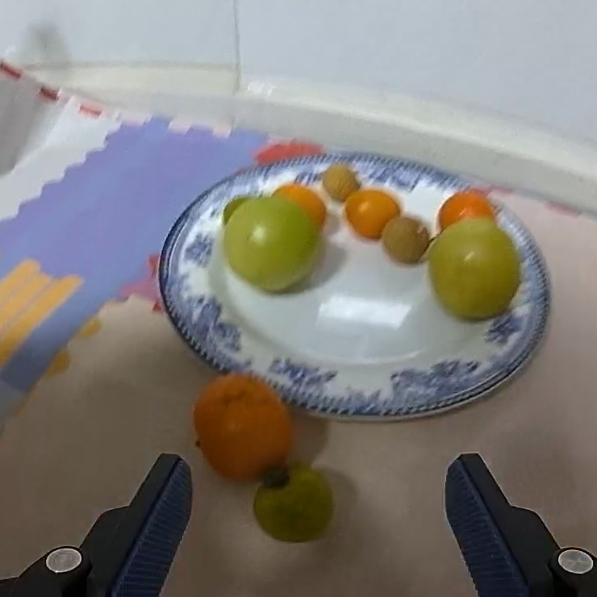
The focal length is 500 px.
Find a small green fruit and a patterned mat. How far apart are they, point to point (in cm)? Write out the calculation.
Small green fruit: pixel (294, 503), depth ≈ 16.5 cm
Patterned mat: pixel (393, 580), depth ≈ 16.7 cm
Difference in the image plane ≈ 4.9 cm
Depth difference = 16.7 − 16.5 = 0.2 cm
Straight-line distance = √(difference in the image plane² + depth difference²) = √(4.9² + 0.2²) = 4.9 cm
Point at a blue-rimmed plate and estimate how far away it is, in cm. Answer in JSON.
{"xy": [361, 394], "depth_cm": 21.2}
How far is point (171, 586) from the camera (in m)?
0.161
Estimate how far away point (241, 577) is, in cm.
16.6
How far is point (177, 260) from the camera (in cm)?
26.8
